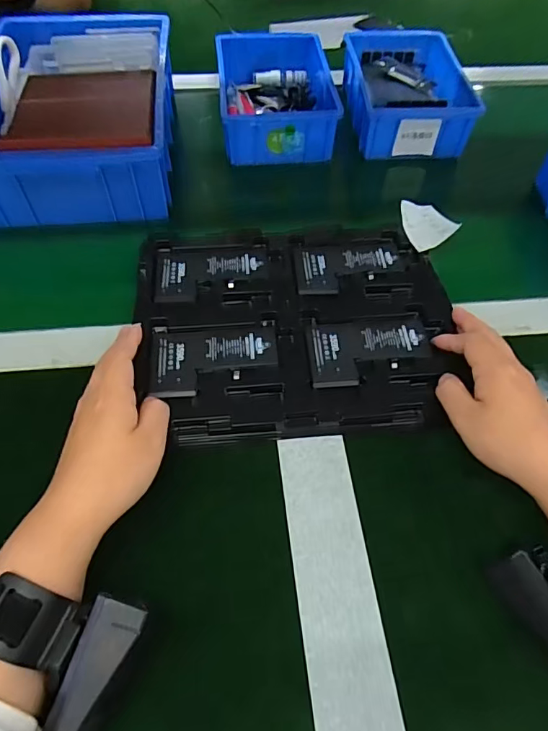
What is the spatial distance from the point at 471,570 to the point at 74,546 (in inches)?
9.75

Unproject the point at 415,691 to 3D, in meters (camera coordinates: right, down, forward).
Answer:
(0.084, 0.193, 0.279)

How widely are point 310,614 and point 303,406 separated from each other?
140 mm

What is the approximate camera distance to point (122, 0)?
2.609ft

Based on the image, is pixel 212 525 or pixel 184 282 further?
pixel 184 282

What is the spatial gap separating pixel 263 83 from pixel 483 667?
0.683 metres

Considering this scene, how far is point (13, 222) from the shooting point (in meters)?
0.487

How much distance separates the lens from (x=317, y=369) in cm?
37.8

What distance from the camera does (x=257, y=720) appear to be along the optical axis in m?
0.273

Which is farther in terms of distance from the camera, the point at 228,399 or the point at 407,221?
the point at 407,221

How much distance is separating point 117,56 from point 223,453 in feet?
1.585

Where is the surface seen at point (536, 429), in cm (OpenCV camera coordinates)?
(17.1, 4.2, 30.8)

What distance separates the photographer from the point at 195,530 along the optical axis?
0.317 metres

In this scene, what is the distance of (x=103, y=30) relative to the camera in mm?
586

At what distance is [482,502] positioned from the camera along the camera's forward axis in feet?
1.066

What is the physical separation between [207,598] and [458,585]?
0.531ft

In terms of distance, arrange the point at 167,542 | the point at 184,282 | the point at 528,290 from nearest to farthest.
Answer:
the point at 167,542
the point at 184,282
the point at 528,290

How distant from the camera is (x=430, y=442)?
0.349 meters

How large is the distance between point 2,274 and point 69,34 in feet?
1.016

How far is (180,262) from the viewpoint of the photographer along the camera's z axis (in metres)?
0.451

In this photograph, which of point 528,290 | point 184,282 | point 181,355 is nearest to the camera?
point 181,355

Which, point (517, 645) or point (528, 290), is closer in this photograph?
point (517, 645)

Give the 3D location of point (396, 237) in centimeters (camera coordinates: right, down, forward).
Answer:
(12.2, -12.7, 47.1)
